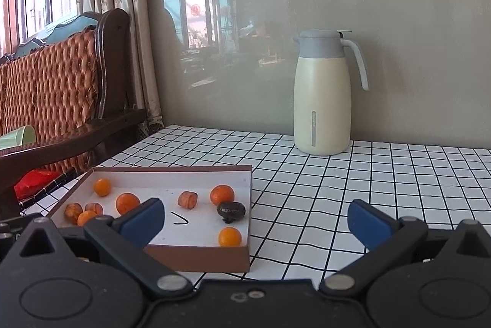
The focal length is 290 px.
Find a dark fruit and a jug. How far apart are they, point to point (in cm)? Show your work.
Dark fruit: at (230, 210), depth ≈ 41.2 cm
Jug: at (323, 96), depth ≈ 58.2 cm
Difference across the image ≈ 26.1 cm
Depth difference = 58.2 − 41.2 = 17.0 cm
Distance = √(difference across the image² + depth difference²) = √(26.1² + 17.0²) = 31.1 cm
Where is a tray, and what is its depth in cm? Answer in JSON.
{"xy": [195, 257], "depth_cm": 31.6}
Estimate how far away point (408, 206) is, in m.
0.416
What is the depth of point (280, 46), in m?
0.723
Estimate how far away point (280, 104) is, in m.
0.775
